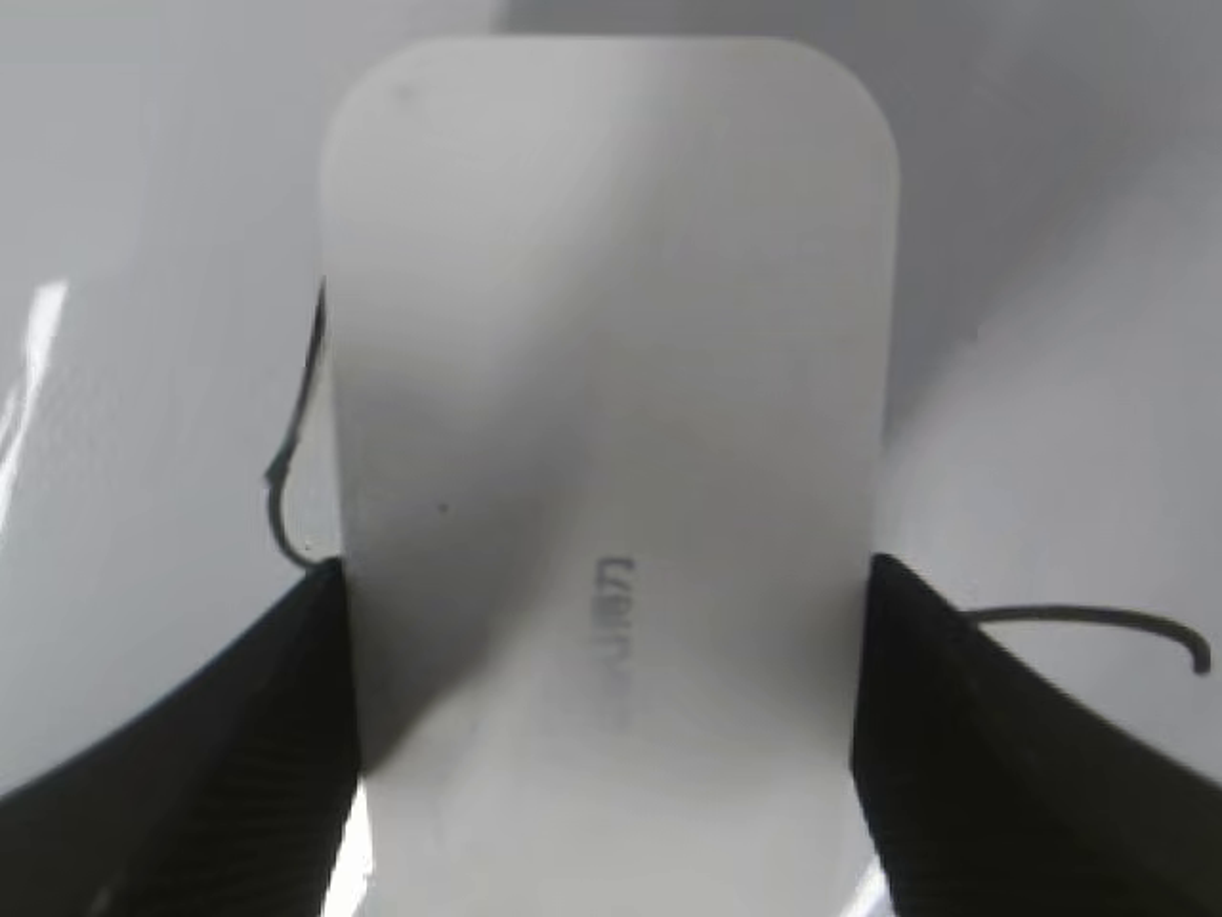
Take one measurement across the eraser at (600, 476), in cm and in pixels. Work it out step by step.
Physical size ≈ 6.0 cm
Edges: (338, 476), (875, 476)
Apparent size = 875 − 338 = 537 px
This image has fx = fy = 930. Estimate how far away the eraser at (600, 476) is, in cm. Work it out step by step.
Distance from the camera = focal length × physical size ÷ apparent size = 930 × 6.0 ÷ 537 = 10.4 cm
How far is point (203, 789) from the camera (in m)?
0.071
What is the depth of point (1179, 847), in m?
0.063
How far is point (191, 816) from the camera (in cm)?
6.8
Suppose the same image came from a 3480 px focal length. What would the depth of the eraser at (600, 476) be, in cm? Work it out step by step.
Distance from the camera = focal length × physical size ÷ apparent size = 3480 × 6.0 ÷ 537 = 38.9 cm
